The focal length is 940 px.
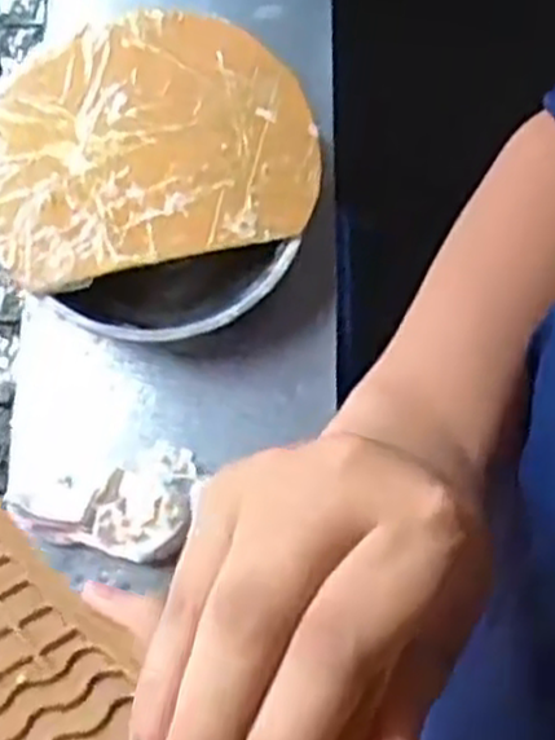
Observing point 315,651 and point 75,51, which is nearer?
point 315,651

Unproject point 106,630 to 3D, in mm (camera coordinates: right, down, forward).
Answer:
(-55, 83, 307)

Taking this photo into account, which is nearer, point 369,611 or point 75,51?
point 369,611

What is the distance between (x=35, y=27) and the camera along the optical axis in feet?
2.526

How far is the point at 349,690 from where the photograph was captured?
204 millimetres

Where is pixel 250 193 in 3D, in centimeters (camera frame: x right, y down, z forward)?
(-1.9, -12.2, 64.1)

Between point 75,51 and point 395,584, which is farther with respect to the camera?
point 75,51

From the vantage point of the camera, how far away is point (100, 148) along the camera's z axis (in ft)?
2.114

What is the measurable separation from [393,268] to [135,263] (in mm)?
723

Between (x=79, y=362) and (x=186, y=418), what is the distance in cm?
9.5

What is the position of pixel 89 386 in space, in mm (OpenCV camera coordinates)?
(-140, 12, 696)

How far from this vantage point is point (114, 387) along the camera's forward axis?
69.4 centimetres

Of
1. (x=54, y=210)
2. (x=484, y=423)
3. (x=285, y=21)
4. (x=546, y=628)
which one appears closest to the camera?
(x=546, y=628)

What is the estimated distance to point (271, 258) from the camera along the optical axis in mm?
653

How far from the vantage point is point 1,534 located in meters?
0.358

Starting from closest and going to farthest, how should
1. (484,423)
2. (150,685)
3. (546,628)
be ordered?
(150,685)
(546,628)
(484,423)

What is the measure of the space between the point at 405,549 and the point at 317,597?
23 mm

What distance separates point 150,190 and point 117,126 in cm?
5.6

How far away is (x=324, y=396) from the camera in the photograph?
0.693m

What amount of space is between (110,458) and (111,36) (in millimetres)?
308

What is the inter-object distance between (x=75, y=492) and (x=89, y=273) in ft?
0.511

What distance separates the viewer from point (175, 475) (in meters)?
0.656

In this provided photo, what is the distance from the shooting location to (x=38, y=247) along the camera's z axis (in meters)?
0.630
